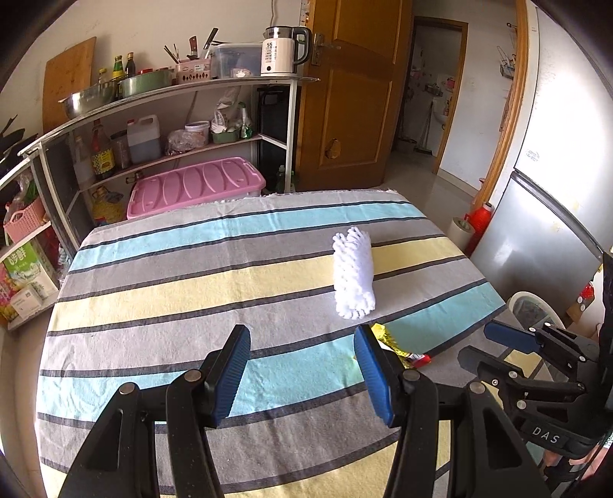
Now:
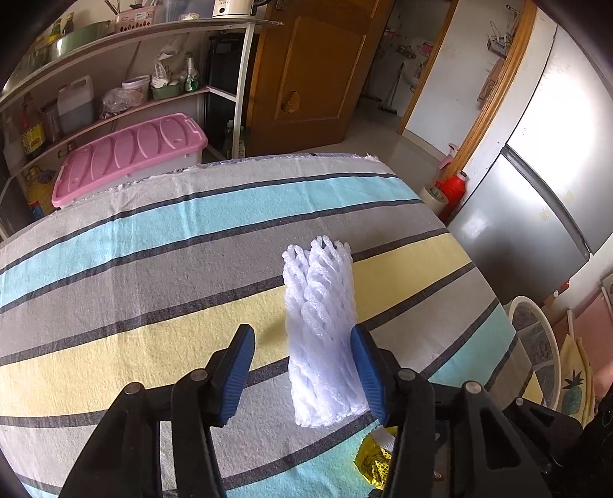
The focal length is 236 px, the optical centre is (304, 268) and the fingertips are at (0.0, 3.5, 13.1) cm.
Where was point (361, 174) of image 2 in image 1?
[381, 201]
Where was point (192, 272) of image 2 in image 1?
[278, 245]
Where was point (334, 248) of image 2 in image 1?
[358, 232]
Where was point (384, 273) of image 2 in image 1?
[392, 254]
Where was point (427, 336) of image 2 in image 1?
[422, 289]
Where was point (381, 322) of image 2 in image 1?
[387, 276]
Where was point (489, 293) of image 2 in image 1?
[477, 274]
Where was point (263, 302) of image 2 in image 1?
[319, 261]
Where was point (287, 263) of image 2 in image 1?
[336, 241]
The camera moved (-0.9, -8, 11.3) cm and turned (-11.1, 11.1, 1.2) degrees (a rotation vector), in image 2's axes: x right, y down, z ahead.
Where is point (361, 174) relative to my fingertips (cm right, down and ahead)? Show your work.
Same point in image 1: (381, 201)
Lens distortion: too large to triangulate
Depth ≈ 26.0 cm
Right of the camera ≈ 6.8 cm
Down from the camera ≈ -11.2 cm
Offset = (right, down, depth) − fingertips = (6.8, -11.2, 26.0) − (0.0, 3.5, 13.1) = (6.8, -14.7, 12.9) cm
Between the fingers? no
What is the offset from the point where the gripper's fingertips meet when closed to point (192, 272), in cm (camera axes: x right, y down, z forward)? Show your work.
Same point in image 1: (278, 245)
Lens distortion: small
With the camera's turn undone = (278, 245) rotated by (11.1, -11.1, -1.2) degrees = (227, 196)
Disparity in y = 196 − 272 = -76 px
Pixels from centre = 196 − 268 = -72 px
Depth = (focal length × move down − pixels from centre × move ahead) ÷ disparity = (236 × (-8) − (-72) × 11.3) ÷ (-76) = (-1888 − (-813.6)) ÷ (-76) = -1074.4 ÷ (-76) = 14.1 cm
Right of the camera ≈ -7.2 cm
Down from the camera ≈ 0.3 cm
Offset = (right, down, depth) − fingertips = (-7.2, 0.3, 14.1) − (0.0, 3.5, 13.1) = (-7.2, -3.2, 1.0) cm
Between the fingers? no
